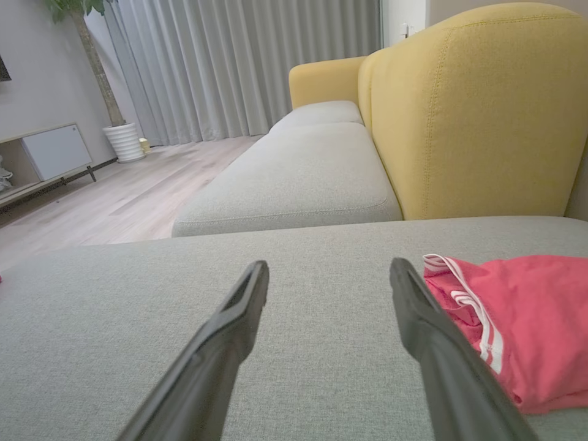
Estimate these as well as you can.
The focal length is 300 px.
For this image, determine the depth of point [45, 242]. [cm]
170.8

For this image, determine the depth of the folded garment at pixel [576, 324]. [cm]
20.4

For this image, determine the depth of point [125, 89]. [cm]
388.7

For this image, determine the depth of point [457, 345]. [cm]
6.5

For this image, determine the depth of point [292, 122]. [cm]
192.1

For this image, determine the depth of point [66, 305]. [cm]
41.0

